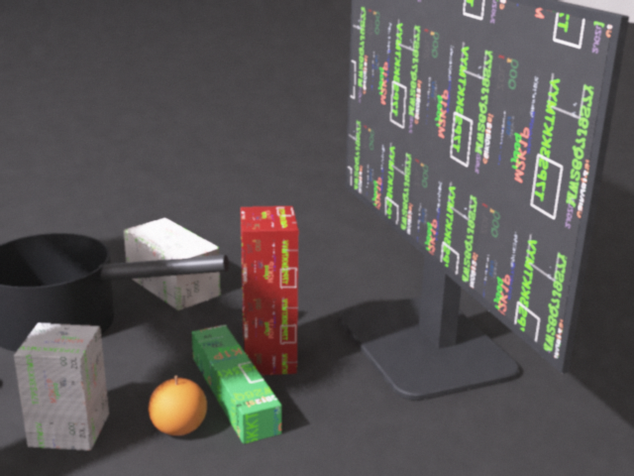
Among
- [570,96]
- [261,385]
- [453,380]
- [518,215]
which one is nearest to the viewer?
[570,96]

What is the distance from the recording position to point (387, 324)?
109.6 cm

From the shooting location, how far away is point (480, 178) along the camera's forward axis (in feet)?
2.867

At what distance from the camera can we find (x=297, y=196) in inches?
61.46

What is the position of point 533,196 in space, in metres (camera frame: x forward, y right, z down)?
(0.788, 0.211, -0.040)

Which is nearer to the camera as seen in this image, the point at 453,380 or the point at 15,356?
the point at 15,356

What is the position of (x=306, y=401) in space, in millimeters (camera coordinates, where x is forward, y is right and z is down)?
(949, -12, 191)

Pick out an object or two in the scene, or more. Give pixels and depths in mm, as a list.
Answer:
- box [62,386]: 827 mm
- pot [77,295]: 1022 mm

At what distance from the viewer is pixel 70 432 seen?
0.851 m

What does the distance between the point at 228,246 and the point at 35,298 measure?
40.5cm

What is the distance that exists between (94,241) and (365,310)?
15.37 inches

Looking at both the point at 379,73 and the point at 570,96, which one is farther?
the point at 379,73

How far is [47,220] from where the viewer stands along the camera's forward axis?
4.689 feet

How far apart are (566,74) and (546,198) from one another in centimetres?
11.9

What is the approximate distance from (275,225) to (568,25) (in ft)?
1.275

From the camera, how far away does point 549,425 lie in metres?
0.914

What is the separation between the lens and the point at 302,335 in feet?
3.560

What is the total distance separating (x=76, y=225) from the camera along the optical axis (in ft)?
4.631
